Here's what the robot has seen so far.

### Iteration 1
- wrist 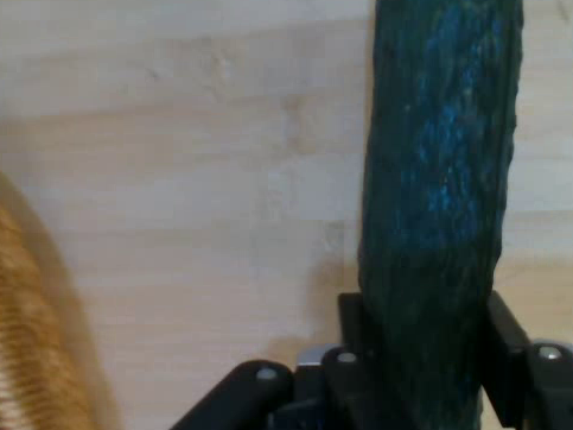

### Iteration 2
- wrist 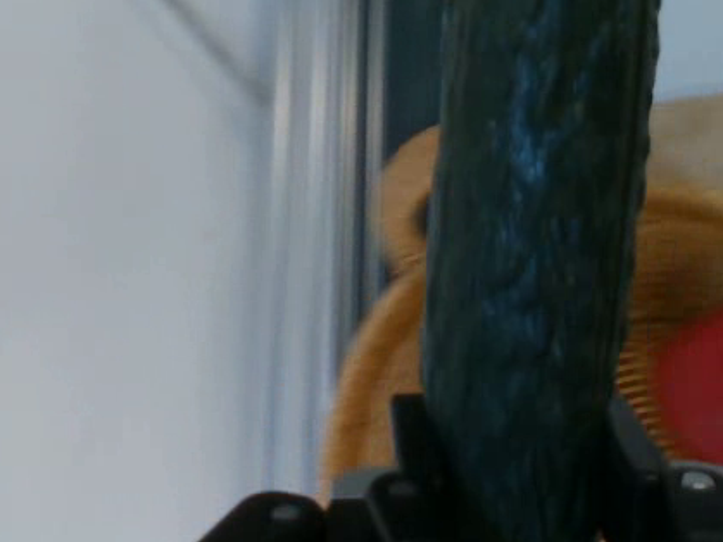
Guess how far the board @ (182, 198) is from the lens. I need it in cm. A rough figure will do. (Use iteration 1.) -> 28
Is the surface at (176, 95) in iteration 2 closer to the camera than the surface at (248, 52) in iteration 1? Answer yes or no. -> No
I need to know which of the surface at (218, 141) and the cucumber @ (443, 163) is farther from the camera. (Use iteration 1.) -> surface at (218, 141)
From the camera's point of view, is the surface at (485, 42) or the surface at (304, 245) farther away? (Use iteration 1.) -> surface at (304, 245)
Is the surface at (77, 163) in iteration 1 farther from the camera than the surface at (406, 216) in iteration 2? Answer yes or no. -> No
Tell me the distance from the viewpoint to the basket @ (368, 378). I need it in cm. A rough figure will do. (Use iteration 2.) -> 49
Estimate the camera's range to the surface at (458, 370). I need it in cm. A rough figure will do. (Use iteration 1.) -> 16
